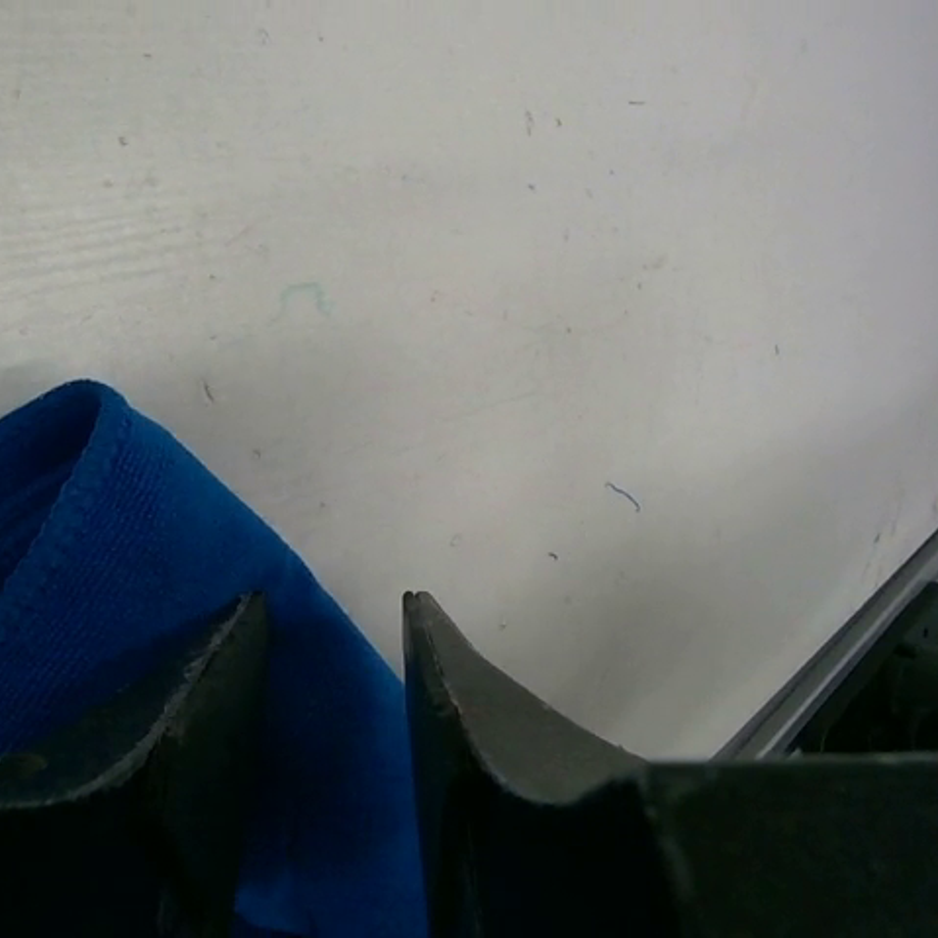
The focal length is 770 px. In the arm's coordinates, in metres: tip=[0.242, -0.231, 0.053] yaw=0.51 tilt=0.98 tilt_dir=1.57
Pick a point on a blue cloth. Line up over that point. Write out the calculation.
Blue cloth: pixel (18, 582)
Spot straight below the gripper: (308, 594)
Error right in the picture ≈ -0.055 m
Error up in the picture ≈ 0.008 m
Picture right, in the arm's axes = (cos(yaw), sin(yaw)) = (cos(0.51), sin(0.51)) = (0.873, 0.488)
Picture up, in the arm's axes = (-sin(yaw), cos(yaw)) = (-0.488, 0.873)
Move = error right × picture right + error up × picture up = -0.055 × (0.873, 0.488) + 0.008 × (-0.488, 0.873) = (-0.052, -0.020) m
Target = tip + move = (0.242, -0.231) + (-0.052, -0.020) = (0.190, -0.251) m
Distance to move = √((-0.052)² + (-0.020)²) = 0.056 m
Lined up before moving (within 0.02 m)? 0.056 ≥ 0.02, so no
